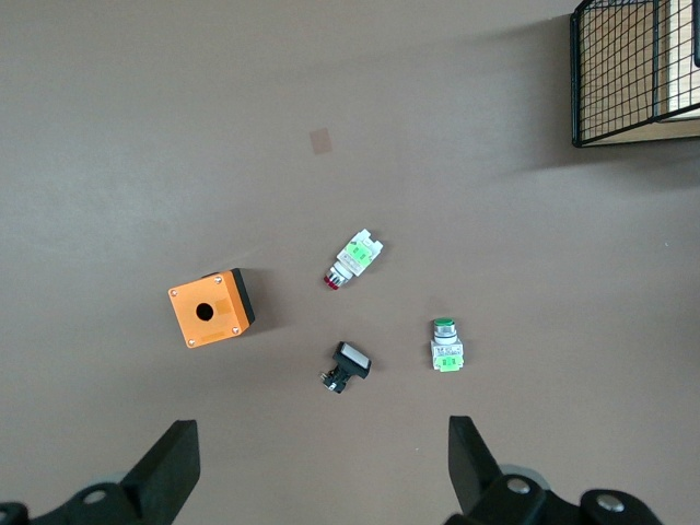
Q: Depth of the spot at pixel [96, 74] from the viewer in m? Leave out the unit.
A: 0.534
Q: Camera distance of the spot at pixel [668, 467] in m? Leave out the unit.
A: 0.573
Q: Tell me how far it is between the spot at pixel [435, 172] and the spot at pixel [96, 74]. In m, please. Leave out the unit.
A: 0.448
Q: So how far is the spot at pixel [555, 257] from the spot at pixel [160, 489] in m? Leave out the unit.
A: 0.530
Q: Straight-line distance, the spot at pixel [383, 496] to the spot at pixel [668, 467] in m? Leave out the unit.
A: 0.391
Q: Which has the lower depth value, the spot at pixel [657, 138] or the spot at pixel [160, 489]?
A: spot at pixel [160, 489]
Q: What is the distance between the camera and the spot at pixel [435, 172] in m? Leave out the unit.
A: 0.532
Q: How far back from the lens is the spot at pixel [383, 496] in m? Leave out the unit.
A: 0.598
